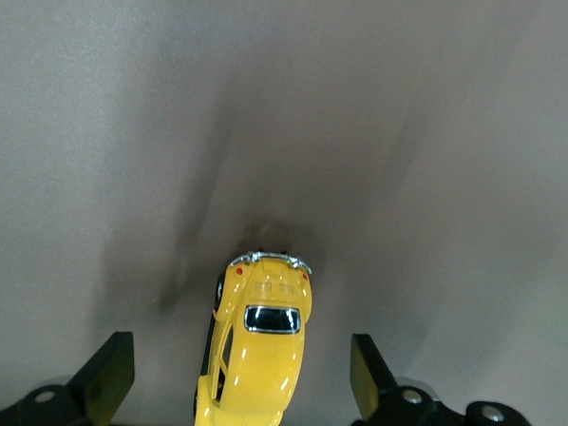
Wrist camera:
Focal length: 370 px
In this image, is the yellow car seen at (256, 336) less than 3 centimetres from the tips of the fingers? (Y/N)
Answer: Y
